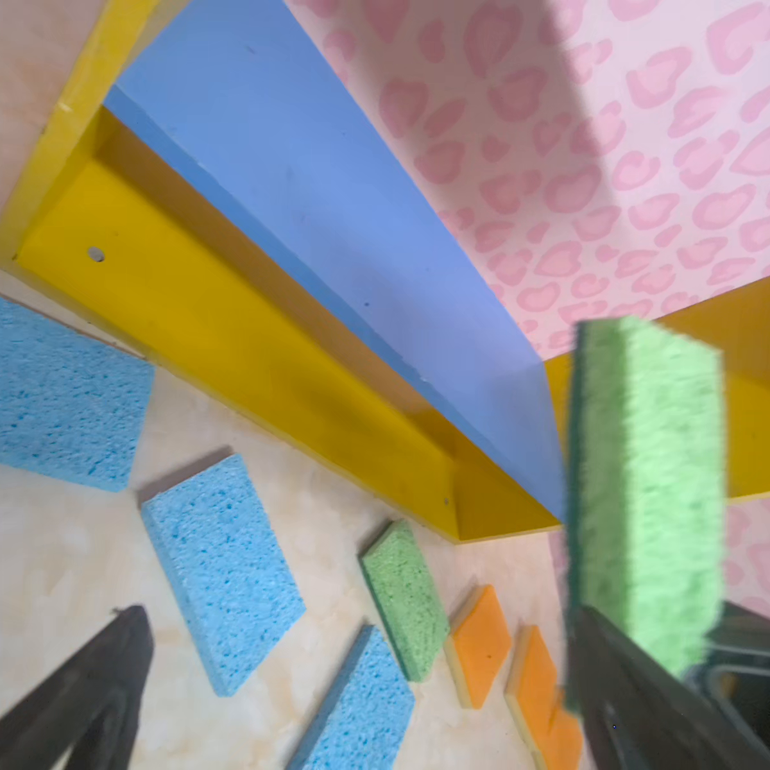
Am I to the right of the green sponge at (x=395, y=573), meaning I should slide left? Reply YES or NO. NO
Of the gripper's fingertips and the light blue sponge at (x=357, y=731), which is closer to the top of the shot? The gripper's fingertips are closer to the top edge than the light blue sponge at (x=357, y=731).
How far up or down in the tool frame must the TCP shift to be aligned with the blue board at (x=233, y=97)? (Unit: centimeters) For the arm to point straight at the blue board at (x=233, y=97), its up/down shift in the end effector's frame is 11.2cm up.
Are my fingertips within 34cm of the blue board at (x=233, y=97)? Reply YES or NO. YES
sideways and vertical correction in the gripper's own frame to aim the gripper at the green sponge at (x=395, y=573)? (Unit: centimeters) Aligning the claw with the green sponge at (x=395, y=573) in the end effector's frame takes 4.0cm to the right and 23.3cm down.
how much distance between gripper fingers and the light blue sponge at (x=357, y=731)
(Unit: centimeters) Distance from the claw tips to the light blue sponge at (x=357, y=731) is estimated at 28.9cm.
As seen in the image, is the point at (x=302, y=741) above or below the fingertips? In the image, the point at (x=302, y=741) is below the fingertips.
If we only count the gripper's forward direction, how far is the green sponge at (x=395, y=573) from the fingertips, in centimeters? The green sponge at (x=395, y=573) lies ahead of the gripper tips, along the gripper axis, by 21.8cm.
